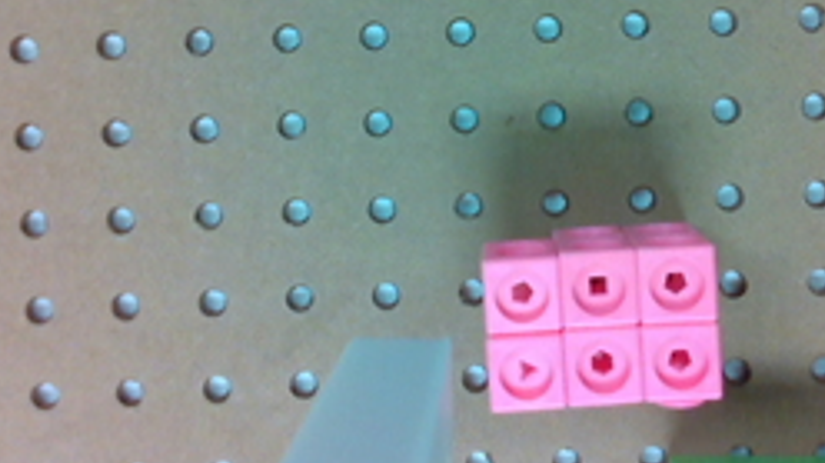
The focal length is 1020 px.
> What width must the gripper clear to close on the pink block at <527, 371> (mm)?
around 18 mm
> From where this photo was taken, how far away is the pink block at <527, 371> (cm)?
around 25.4 cm
